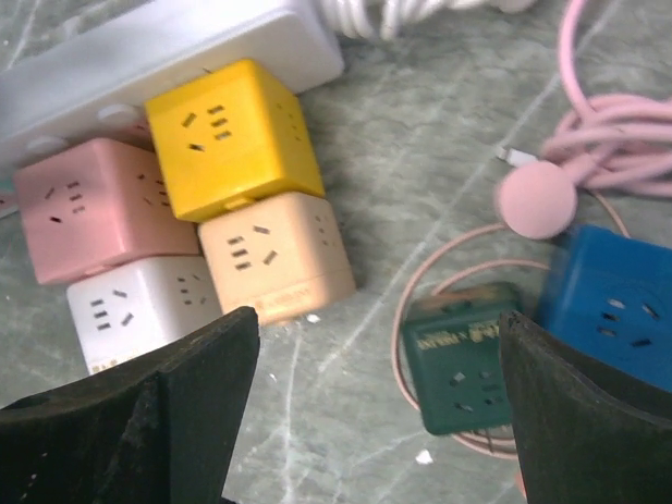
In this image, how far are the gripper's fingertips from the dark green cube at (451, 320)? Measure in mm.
About 71 mm
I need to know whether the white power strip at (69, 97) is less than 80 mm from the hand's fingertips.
No
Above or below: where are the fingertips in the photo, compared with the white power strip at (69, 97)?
Below
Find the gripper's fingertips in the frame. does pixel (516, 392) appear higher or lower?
Lower
